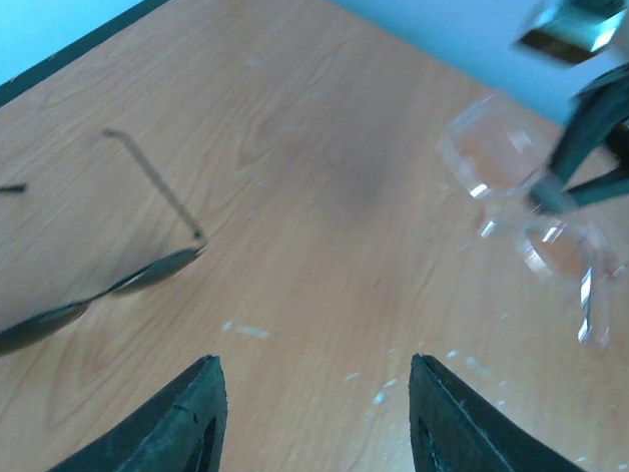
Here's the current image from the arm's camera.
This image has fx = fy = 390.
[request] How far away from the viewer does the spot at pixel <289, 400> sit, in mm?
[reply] Roughly 271 mm
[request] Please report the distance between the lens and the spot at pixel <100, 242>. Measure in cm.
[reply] Roughly 29.1 cm
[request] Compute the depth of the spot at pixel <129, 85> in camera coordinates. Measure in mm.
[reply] Roughly 380 mm
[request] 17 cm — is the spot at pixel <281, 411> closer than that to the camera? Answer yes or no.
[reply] No
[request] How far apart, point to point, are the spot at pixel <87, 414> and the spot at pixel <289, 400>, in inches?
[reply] Roughly 5.0 in
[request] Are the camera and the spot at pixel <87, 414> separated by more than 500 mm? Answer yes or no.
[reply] No
